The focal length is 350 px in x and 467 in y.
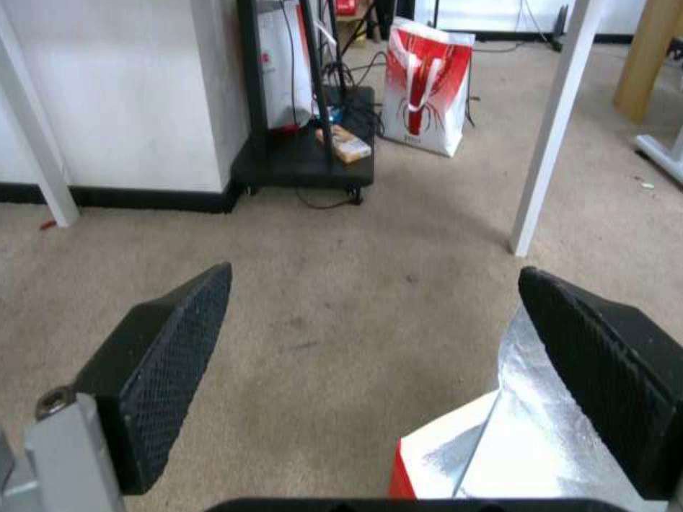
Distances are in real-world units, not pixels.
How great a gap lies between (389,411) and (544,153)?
54.7 cm

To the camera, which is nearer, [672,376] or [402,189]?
[672,376]

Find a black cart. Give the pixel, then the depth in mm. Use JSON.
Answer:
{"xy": [306, 156], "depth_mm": 1077}

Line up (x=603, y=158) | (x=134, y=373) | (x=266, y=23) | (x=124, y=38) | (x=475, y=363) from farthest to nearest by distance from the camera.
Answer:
(x=603, y=158)
(x=266, y=23)
(x=124, y=38)
(x=475, y=363)
(x=134, y=373)

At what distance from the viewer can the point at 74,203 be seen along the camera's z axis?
0.983 m

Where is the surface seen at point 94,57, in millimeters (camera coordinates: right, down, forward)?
(-593, -357, 835)

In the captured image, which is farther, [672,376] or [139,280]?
[139,280]

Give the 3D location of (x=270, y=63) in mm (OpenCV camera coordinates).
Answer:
(-206, -418, 1014)

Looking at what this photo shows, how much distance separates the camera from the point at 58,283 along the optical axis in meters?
0.811

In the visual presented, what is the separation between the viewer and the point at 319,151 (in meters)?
1.099

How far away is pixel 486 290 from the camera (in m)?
0.809

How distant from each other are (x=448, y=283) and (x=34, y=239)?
3.518 feet

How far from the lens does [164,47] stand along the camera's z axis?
81.8cm

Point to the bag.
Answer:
[501, 444]

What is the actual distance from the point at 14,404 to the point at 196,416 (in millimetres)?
321

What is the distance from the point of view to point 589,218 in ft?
3.311

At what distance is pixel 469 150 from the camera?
132.6 cm

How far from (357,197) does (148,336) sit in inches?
39.05

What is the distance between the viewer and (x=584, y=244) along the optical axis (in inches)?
36.11
